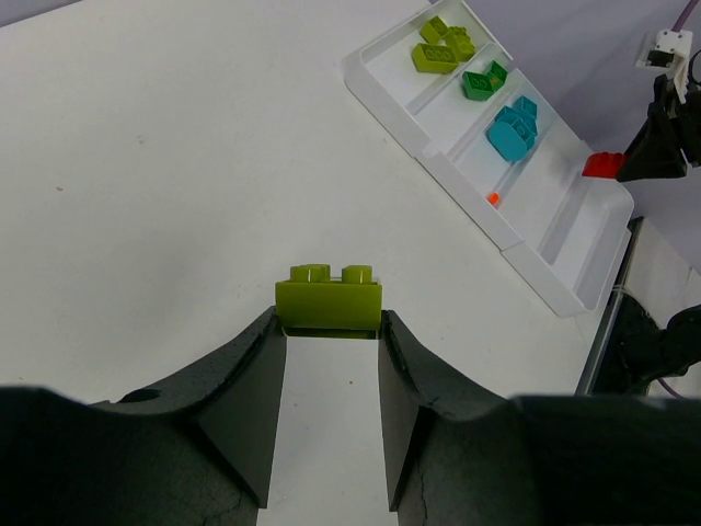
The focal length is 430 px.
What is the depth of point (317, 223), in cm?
45.1
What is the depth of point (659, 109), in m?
0.475
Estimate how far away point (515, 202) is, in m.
0.601
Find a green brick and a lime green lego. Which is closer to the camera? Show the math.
Green brick: at (475, 82), depth: about 61.3 cm
Lime green lego: at (318, 304), depth: about 12.7 cm
Compare the depths: 12.7 < 61.3
Closer to the camera: lime green lego
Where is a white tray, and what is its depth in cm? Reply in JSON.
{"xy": [555, 224], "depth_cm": 62.5}
